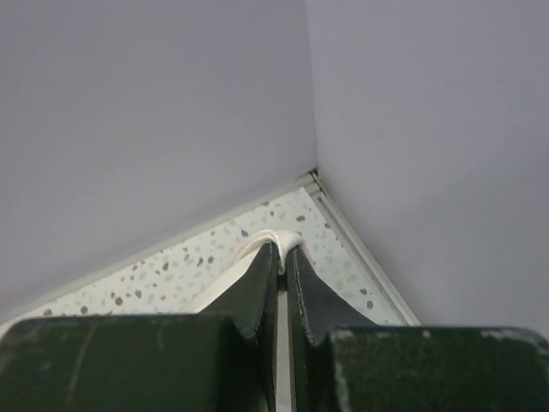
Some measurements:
point-to-point distance point (177, 392)–point (388, 181) (m): 0.585
point-to-point distance point (245, 358)–point (59, 135) (m): 0.622
point-to-point distance point (97, 196)–point (116, 215) (m): 0.061
camera range to point (97, 196) (m): 0.677
point (59, 135) range from camera (m): 0.566
